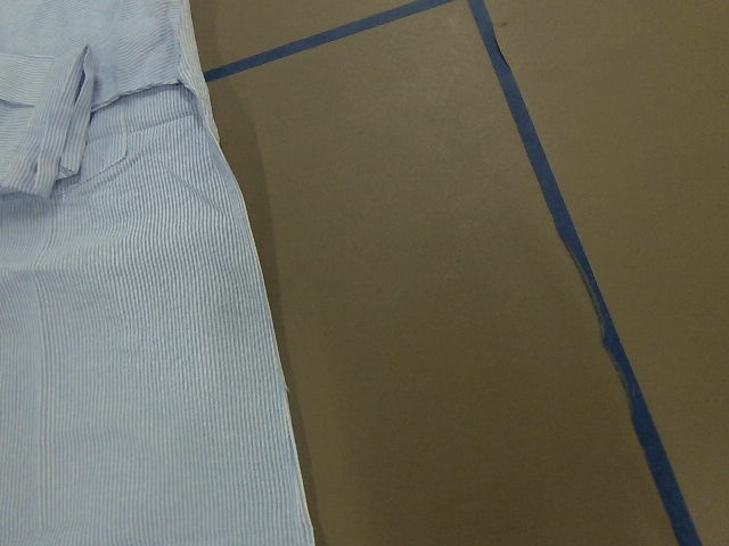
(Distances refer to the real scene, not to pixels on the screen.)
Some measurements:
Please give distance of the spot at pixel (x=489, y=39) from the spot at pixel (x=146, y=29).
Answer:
approx. 25.6 cm
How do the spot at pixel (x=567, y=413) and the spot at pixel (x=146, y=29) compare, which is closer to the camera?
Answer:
the spot at pixel (x=567, y=413)
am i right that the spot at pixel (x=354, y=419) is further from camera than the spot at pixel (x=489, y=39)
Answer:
no
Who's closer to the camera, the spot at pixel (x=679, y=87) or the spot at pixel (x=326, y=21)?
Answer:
the spot at pixel (x=679, y=87)
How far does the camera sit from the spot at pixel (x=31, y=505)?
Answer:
approx. 30.6 cm
